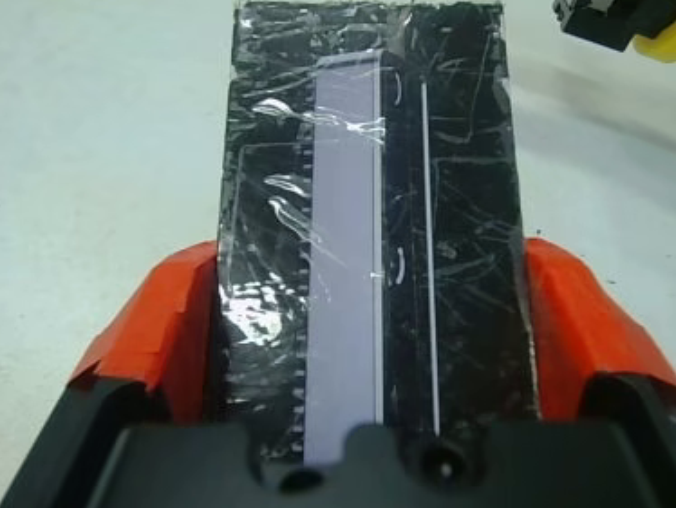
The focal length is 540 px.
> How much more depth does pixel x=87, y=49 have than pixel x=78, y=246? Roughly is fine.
8 centimeters.
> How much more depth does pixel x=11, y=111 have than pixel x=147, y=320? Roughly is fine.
13 centimeters.
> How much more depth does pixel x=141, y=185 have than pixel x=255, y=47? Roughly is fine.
7 centimeters.
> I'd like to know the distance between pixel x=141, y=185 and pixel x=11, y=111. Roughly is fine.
7 centimeters.
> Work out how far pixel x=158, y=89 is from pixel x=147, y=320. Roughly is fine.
18 centimeters.
